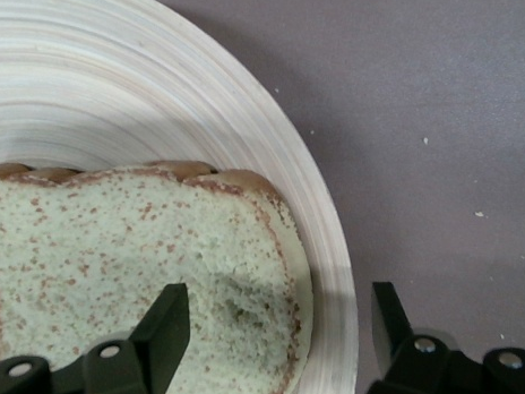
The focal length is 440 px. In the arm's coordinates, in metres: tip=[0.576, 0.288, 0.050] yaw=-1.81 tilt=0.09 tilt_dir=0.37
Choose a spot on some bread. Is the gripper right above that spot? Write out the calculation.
Bread: at (114, 241)
Going straight down, the gripper lands at: (281, 293)
Offset right in the picture ~ -0.069 m
Offset up in the picture ~ 0.018 m
Picture right, in the arm's axes = (cos(yaw), sin(yaw)) = (cos(-1.81), sin(-1.81)) = (-0.237, -0.972)
Picture up, in the arm's axes = (-sin(yaw), cos(yaw)) = (0.972, -0.237)
Move = offset right * picture right + offset up * picture up = -0.069 * (-0.237, -0.972) + 0.018 * (0.972, -0.237) = (0.034, 0.063) m
New position = tip + move = (0.576, 0.288) + (0.034, 0.063) = (0.610, 0.351) m
Length of the move = sqrt(0.034**2 + 0.063**2) = 0.072 m
Lined up (within 0.02 m)? 0.072 >= 0.02, so no
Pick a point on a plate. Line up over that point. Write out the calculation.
Plate: at (114, 60)
Going straight down, the gripper lands at: (281, 293)
Offset right in the picture ~ -0.071 m
Offset up in the picture ~ 0.094 m
Picture right, in the arm's axes = (cos(yaw), sin(yaw)) = (cos(-1.81), sin(-1.81)) = (-0.237, -0.972)
Picture up, in the arm's axes = (-sin(yaw), cos(yaw)) = (0.972, -0.237)
Move = offset right * picture right + offset up * picture up = -0.071 * (-0.237, -0.972) + 0.094 * (0.972, -0.237) = (0.108, 0.047) m
New position = tip + move = (0.576, 0.288) + (0.108, 0.047) = (0.684, 0.335) m
Length of the move = sqrt(0.108**2 + 0.047**2) = 0.118 m
Lined up to begin with (within 0.02 m)? 0.118 >= 0.02, so no
